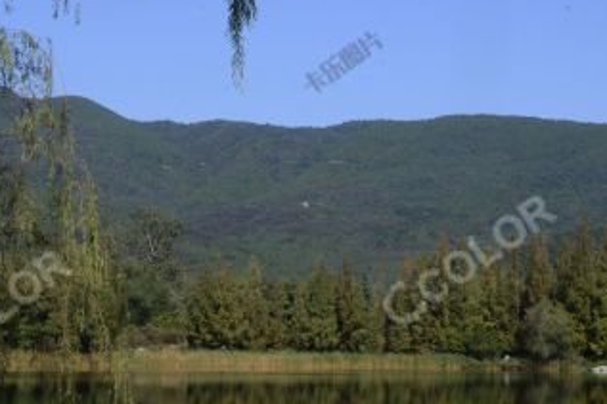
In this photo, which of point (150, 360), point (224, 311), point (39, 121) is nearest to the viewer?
point (39, 121)

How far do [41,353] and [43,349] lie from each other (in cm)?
17

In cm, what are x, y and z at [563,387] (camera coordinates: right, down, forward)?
(1092, 780, 5194)

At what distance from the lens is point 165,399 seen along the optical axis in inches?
1508

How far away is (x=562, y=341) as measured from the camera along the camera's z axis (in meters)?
71.0

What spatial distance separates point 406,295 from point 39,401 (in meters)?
42.4

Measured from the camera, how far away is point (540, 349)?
71.0 m

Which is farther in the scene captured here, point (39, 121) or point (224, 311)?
point (224, 311)

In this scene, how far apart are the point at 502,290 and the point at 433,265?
486cm

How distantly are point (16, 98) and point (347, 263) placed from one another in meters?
68.7

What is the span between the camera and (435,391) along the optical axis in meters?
47.0

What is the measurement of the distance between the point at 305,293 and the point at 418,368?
8661 mm

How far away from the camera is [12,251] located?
10.3 m

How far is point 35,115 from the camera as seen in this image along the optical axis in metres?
10.3

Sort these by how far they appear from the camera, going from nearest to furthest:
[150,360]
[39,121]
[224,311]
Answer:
[39,121]
[150,360]
[224,311]

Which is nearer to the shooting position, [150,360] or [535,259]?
[150,360]

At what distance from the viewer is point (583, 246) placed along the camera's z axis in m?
77.0

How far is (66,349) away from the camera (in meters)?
11.1

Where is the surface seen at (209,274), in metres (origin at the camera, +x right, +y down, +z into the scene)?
(-5.55, 4.31, 73.29)

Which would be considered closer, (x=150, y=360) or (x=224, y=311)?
(x=150, y=360)

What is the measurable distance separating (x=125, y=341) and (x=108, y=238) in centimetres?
105

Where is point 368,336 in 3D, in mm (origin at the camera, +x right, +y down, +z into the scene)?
(4017, 8287, 76462)

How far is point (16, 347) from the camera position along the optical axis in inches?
481
